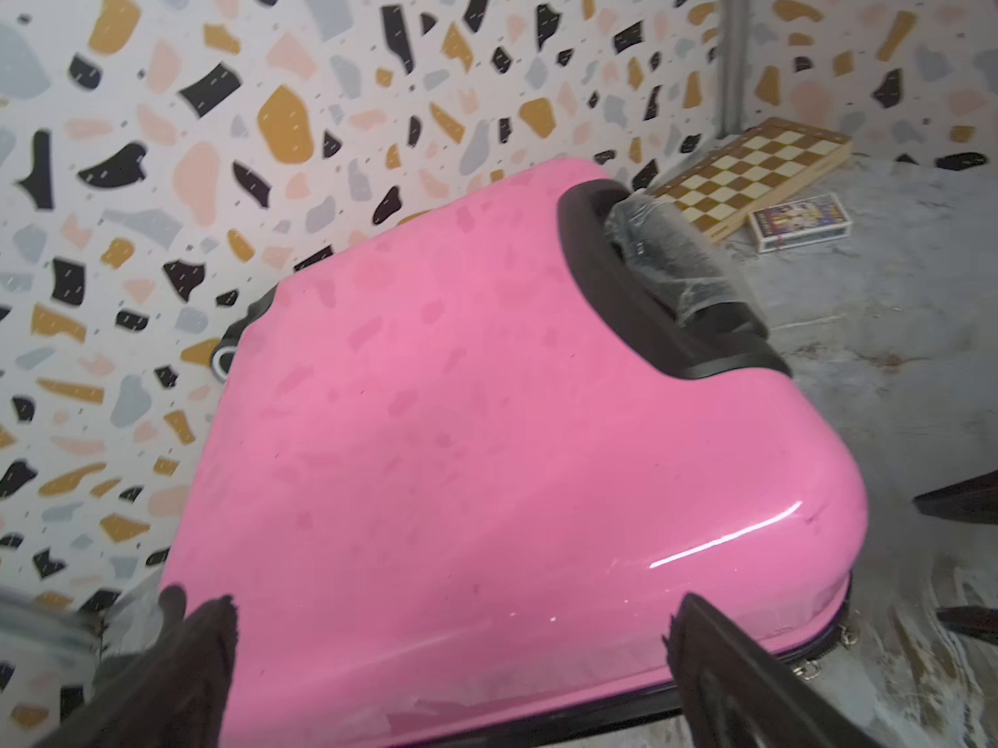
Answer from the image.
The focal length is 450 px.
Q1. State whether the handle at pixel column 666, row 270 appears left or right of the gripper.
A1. Right

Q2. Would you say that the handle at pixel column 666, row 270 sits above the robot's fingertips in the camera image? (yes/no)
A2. Yes

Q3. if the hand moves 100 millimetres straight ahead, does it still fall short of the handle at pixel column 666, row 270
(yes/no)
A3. Yes

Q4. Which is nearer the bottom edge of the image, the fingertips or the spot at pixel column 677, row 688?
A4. The spot at pixel column 677, row 688

